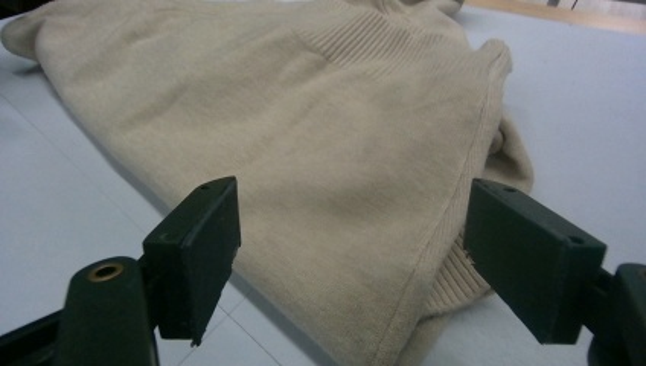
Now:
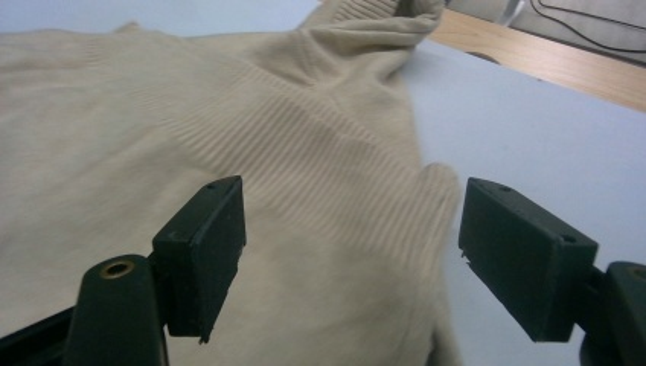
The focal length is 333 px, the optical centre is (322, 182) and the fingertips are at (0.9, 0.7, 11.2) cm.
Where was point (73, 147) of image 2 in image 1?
[222, 39]
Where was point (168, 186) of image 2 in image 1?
[289, 63]
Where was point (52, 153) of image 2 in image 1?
[205, 44]
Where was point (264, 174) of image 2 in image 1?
[358, 59]
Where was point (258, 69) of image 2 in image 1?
[346, 3]
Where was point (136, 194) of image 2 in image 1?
[268, 65]
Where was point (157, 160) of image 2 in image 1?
[283, 45]
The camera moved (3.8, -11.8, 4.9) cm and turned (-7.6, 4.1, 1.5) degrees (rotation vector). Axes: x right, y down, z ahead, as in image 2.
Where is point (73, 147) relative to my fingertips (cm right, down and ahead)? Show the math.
Match in image 1: (222, 39)
Lens distortion: small
With the camera's turn undone = (222, 39) rotated by (7.6, -4.1, -1.5) degrees = (182, -18)
Disparity in y = -18 - 147 = -165 px
Pixels from centre = -18 - 182 = -200 px
Depth = (focal length * move down - pixels from centre * move ahead) / disparity = (333 * (-11.8) - (-200) * 4.9) / (-165) = (-3929.4 - (-980)) / (-165) = -2949.4 / (-165) = 17.9 cm
Right of the camera = (x - centre x) * depth / focal length = (73 - 322) * 17.9 / 333 = -13.4 cm
Down from the camera = (y - centre y) * depth / focal length = (147 - 182) * 17.9 / 333 = -1.9 cm
From the fingertips = (right, down, depth) - fingertips = (-13.4, -1.9, 17.9) - (0.9, 0.7, 11.2) = (-14.3, -2.6, 6.7) cm
If I closed now, would that point be between the fingertips? no
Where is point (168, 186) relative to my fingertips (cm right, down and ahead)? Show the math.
Match in image 1: (289, 63)
Lens distortion: small
With the camera's turn undone = (289, 63) rotated by (7.6, -4.1, -1.5) degrees = (258, 10)
Disparity in y = 10 - 186 = -176 px
Pixels from centre = 10 - 182 = -172 px
Depth = (focal length * move down - pixels from centre * move ahead) / disparity = (333 * (-11.8) - (-172) * 4.9) / (-176) = (-3929.4 - (-842.8)) / (-176) = -3086.6 / (-176) = 17.5 cm
Right of the camera = (x - centre x) * depth / focal length = (168 - 322) * 17.5 / 333 = -8.1 cm
Down from the camera = (y - centre y) * depth / focal length = (186 - 182) * 17.5 / 333 = 0.2 cm
From the fingertips = (right, down, depth) - fingertips = (-8.1, 0.2, 17.5) - (0.9, 0.7, 11.2) = (-9.0, -0.5, 6.3) cm
If I closed now, would that point be between the fingertips? no
